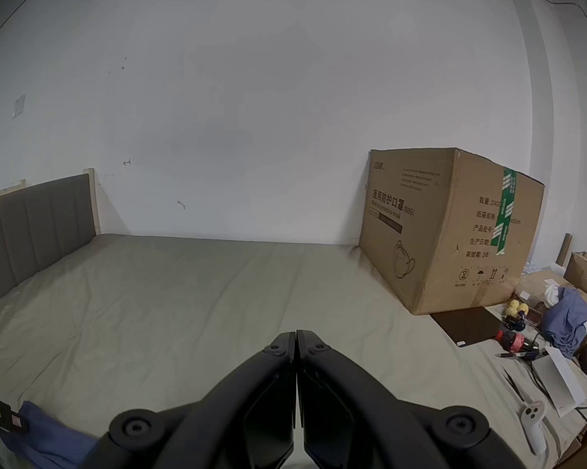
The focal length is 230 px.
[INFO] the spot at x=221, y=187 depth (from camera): 105cm
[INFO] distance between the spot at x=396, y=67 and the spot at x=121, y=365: 154cm
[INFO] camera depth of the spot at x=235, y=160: 101cm
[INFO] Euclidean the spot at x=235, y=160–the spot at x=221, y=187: 14cm
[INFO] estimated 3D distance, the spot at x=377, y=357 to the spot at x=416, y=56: 138cm
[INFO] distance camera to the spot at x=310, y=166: 104cm
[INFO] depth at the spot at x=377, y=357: 45cm
